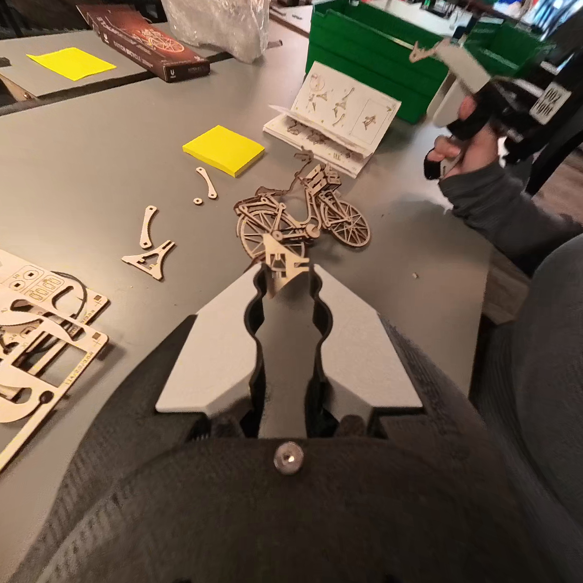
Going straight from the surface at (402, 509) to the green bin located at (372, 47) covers 0.65 m.
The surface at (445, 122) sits 0.30 m from the camera.
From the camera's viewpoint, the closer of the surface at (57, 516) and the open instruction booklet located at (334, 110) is the surface at (57, 516).
